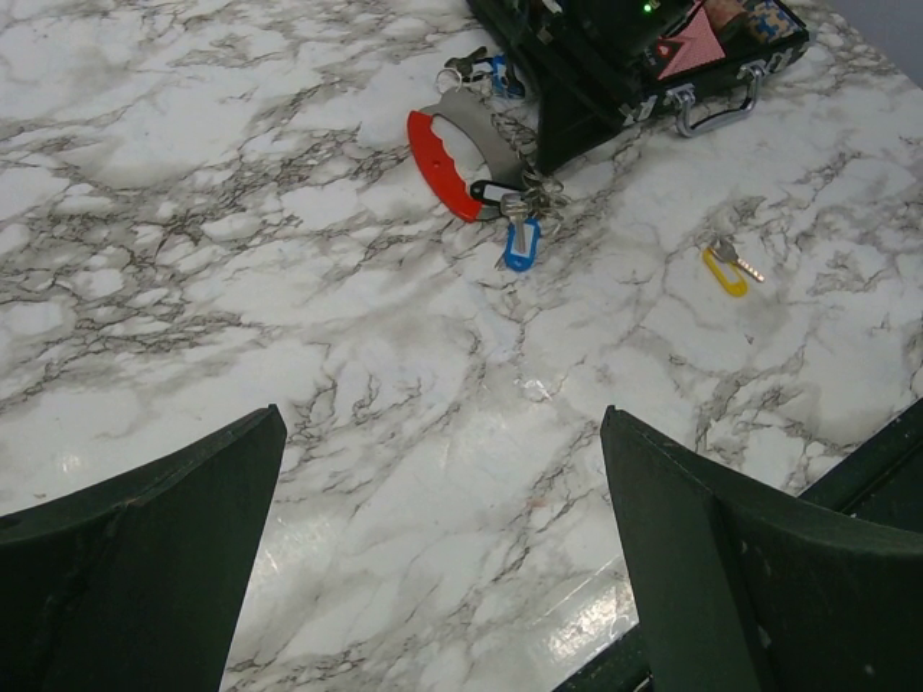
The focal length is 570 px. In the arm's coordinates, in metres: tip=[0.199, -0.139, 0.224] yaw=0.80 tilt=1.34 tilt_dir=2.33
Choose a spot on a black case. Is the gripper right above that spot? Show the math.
Black case: at (592, 100)
Spot straight below the gripper: (401, 539)
Error right in the picture ≈ 0.113 m
Error up in the picture ≈ 0.276 m
Picture right, in the arm's axes = (cos(yaw), sin(yaw)) = (cos(0.80), sin(0.80)) = (0.697, 0.717)
Picture up, in the arm's axes = (-sin(yaw), cos(yaw)) = (-0.717, 0.697)
Move = error right × picture right + error up × picture up = 0.113 × (0.697, 0.717) + 0.276 × (-0.717, 0.697) = (-0.119, 0.273) m
Goal = tip + move = (0.199, -0.139) + (-0.119, 0.273) = (0.080, 0.134) m
Distance to move = √((-0.119)² + 0.273²) = 0.298 m
Lined up (within 0.02 m)? 0.298 ≥ 0.02, so no
